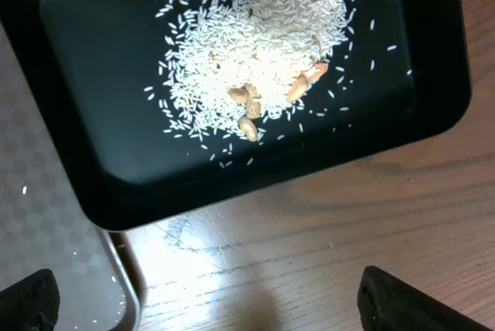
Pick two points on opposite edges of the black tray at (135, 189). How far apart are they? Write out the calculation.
True span ≈ 27.6 cm
Edge pixels: (41, 114), (463, 114)
Span in the image = 463 - 41 = 422 px
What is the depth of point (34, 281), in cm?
8.6
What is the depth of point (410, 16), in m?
0.23
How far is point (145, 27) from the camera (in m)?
0.23
